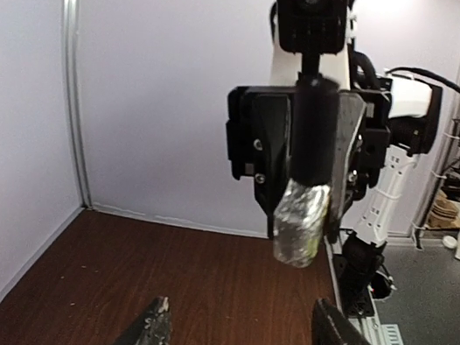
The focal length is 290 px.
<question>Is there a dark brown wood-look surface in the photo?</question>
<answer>Yes, a dark brown wood-look surface fills much of the lower part of the photo.</answer>
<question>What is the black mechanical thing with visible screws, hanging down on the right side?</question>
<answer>Part of a robot arm or gripper</answer>
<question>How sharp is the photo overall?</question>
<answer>Somewhat soft and grainy</answer>
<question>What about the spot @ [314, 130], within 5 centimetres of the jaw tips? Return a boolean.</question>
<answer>False</answer>
